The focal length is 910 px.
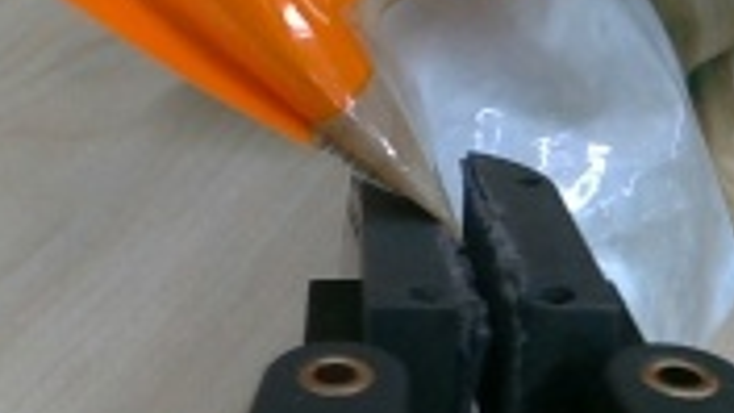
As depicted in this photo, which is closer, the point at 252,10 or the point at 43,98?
the point at 252,10

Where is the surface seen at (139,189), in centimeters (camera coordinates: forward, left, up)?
(17.6, 4.4, 0.3)

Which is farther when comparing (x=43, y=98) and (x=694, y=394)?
(x=43, y=98)

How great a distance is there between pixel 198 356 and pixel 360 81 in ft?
0.293

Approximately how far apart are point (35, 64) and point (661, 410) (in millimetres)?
159

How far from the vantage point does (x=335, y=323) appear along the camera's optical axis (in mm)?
89

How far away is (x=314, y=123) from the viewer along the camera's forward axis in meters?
0.082

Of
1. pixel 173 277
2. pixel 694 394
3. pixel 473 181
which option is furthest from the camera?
pixel 173 277

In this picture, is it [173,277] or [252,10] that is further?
[173,277]

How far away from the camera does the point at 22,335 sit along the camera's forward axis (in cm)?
15.5

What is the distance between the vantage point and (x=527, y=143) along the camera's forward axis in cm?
11.5

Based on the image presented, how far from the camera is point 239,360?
16.1 cm

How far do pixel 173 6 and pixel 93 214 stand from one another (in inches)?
4.32

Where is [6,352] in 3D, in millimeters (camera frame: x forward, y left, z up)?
(153, 61, -25)

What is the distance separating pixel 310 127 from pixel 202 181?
10.2 cm

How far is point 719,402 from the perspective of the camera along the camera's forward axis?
0.069 meters

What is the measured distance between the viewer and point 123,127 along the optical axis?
184mm

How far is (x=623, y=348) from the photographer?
78 mm

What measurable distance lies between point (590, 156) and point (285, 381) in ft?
0.207

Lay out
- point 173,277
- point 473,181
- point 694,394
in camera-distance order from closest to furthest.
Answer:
point 694,394 < point 473,181 < point 173,277

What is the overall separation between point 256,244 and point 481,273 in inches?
3.54

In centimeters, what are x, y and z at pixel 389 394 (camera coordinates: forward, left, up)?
(6.9, -0.2, -1.4)

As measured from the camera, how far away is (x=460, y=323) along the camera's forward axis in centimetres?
8.0
